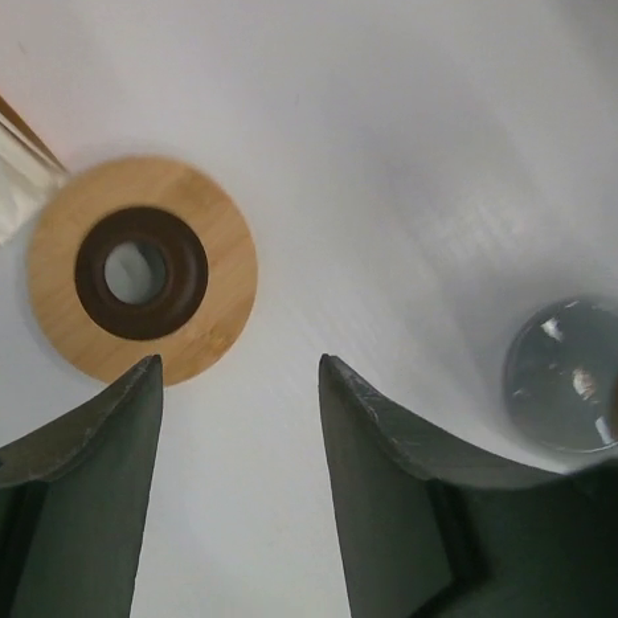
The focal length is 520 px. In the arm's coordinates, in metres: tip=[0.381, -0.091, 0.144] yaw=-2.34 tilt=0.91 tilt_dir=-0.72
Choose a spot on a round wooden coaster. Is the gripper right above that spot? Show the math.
Round wooden coaster: pixel (155, 200)
Where the gripper would land: (258, 344)
Offset right in the picture ≈ -0.051 m
Offset up in the picture ≈ 0.074 m
Picture right, in the arm's axes = (cos(yaw), sin(yaw)) = (cos(-2.34), sin(-2.34)) = (-0.696, -0.718)
Picture up, in the arm's axes = (-sin(yaw), cos(yaw)) = (0.718, -0.696)
Move = offset right * picture right + offset up * picture up = -0.051 * (-0.696, -0.718) + 0.074 * (0.718, -0.696) = (0.089, -0.015) m
New position = tip + move = (0.381, -0.091) + (0.089, -0.015) = (0.470, -0.106) m
Distance to move = sqrt(0.089^2 + (-0.015)^2) = 0.090 m
Lined up (within 0.02 m)? 0.090 >= 0.02, so no
